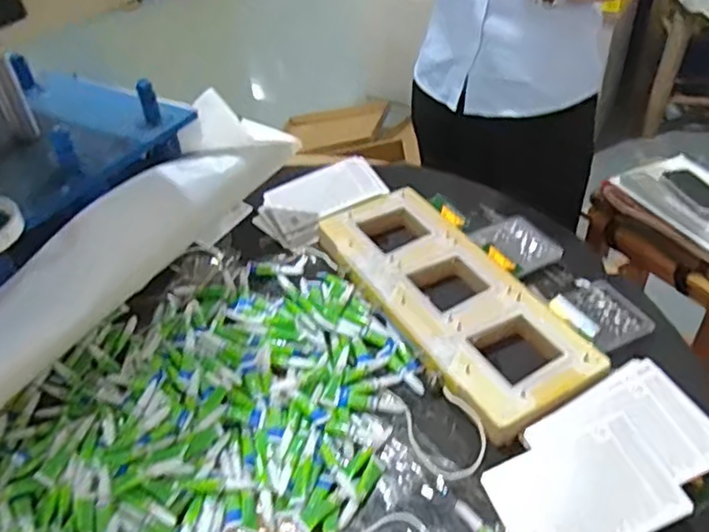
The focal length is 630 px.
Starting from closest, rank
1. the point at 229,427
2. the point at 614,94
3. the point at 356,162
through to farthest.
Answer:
the point at 229,427 < the point at 356,162 < the point at 614,94

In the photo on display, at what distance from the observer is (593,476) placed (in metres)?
0.636

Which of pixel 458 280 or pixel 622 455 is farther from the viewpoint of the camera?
pixel 458 280

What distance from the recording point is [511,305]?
0.793m

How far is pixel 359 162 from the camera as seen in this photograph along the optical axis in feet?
3.435

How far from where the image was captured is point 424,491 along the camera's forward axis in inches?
25.71

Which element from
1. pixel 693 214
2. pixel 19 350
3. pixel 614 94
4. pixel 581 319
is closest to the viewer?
pixel 19 350

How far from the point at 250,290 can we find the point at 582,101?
2.164 feet

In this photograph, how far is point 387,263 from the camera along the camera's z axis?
0.869m

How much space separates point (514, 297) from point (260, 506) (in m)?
0.396

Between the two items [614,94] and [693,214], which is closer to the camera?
[693,214]

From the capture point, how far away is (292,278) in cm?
89.3

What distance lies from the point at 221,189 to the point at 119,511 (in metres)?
0.393

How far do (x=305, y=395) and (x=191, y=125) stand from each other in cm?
37.4

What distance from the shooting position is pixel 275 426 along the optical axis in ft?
2.269

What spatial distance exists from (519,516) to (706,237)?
2.538ft

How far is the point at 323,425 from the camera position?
2.291ft

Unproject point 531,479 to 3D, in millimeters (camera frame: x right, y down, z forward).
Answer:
(184, 221, 648)

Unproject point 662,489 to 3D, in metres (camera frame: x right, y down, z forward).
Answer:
(0.303, 0.220, 0.610)

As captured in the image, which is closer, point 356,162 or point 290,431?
point 290,431

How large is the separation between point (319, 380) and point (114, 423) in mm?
229

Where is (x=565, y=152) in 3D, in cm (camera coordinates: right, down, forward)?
(38.9, -20.8, 114.9)

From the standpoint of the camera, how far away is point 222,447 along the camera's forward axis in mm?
675
